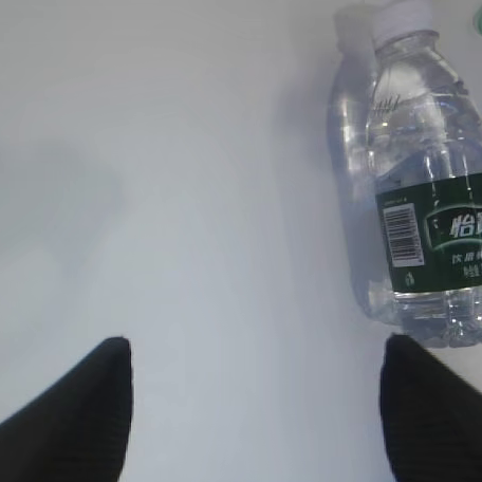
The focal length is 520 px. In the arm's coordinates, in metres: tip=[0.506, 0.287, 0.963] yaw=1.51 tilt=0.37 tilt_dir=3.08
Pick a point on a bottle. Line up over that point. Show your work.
Bottle: at (453, 290)
Spot straight below the gripper: (251, 290)
Gap right in the image: about 0.097 m
Gap up in the image: about 0.007 m
Image right, in the arm's axes = (cos(yaw), sin(yaw)) = (cos(1.51), sin(1.51)) = (0.061, 0.998)
Image up, in the arm's axes = (-sin(yaw), cos(yaw)) = (-0.998, 0.061)
Move = gap right * image right + gap up * image up = 0.097 * (0.061, 0.998) + 0.007 * (-0.998, 0.061) = (-0.001, 0.097) m
Target = tip + move = (0.506, 0.287) + (-0.001, 0.097) = (0.505, 0.384) m
Distance to move = sqrt((-0.001)^2 + 0.097^2) = 0.097 m
Lined up before the move (within 0.02 m)? 0.097 >= 0.02, so no
